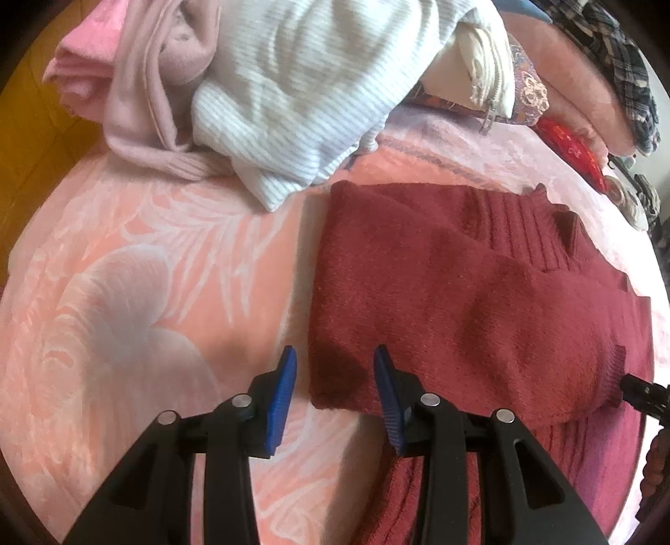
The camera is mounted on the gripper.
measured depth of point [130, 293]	16.5 cm
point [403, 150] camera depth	25.8 cm
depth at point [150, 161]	19.1 cm
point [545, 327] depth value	14.5 cm
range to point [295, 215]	21.2 cm
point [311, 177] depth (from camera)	19.4 cm
